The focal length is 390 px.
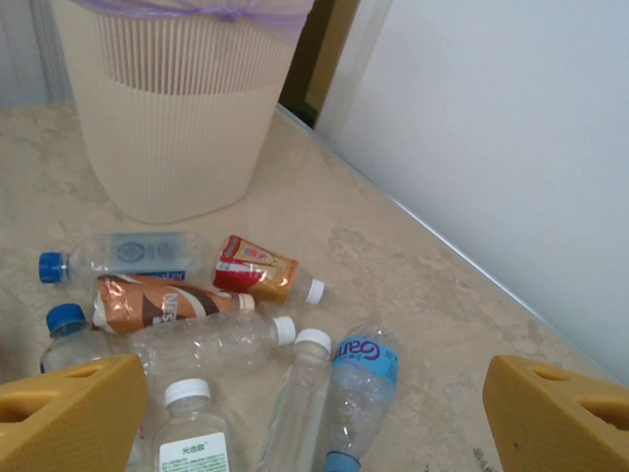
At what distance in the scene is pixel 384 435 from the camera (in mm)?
416

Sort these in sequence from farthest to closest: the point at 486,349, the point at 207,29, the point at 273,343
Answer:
1. the point at 486,349
2. the point at 273,343
3. the point at 207,29

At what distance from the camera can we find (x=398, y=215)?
69.2cm

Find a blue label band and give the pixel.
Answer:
(363, 365)

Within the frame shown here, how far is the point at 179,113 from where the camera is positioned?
1.334ft

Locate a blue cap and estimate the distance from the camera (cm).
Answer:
(50, 267), 38.9 cm

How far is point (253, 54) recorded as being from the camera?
15.55 inches

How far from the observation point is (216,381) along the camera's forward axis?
0.402m

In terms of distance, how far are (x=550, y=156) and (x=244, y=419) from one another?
575 mm

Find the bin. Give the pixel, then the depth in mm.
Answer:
[177,119], 411 mm

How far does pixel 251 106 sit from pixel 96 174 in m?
0.248

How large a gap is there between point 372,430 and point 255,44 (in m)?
0.404

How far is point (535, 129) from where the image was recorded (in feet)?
1.959

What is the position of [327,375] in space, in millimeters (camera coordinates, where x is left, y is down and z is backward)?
(-16, 147, -401)

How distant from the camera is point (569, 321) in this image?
2.198ft

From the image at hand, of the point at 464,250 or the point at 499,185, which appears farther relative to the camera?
the point at 464,250

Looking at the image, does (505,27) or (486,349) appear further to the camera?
(505,27)

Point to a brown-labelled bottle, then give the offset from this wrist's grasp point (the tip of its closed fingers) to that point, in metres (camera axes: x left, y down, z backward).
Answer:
(162, 303), offset (0.150, 0.035, -0.290)

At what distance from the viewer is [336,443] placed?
0.368 metres

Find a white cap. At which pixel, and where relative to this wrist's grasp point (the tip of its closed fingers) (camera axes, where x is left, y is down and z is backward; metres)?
(315,292), offset (-0.004, 0.037, -0.375)

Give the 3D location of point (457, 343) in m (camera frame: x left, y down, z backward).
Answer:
(-0.201, 0.152, -0.532)

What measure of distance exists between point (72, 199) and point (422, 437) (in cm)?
52.0
